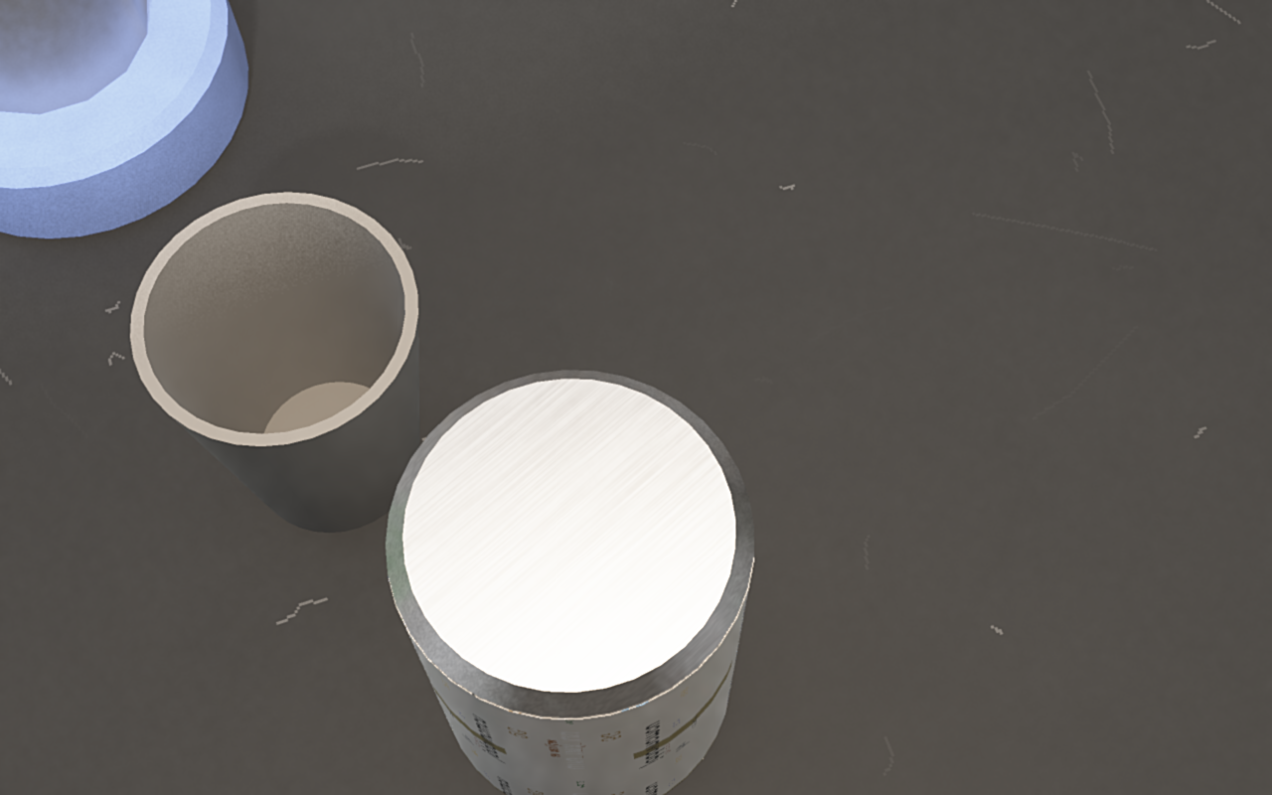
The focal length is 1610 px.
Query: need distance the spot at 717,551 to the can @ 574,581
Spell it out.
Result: three centimetres
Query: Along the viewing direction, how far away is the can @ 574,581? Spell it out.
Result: thirty-two centimetres
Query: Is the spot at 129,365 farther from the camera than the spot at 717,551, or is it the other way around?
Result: the spot at 129,365
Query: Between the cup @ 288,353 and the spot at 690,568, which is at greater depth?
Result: the cup @ 288,353
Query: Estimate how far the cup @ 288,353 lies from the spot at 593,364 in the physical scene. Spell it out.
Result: eight centimetres
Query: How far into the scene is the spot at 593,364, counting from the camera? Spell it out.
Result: forty-six centimetres
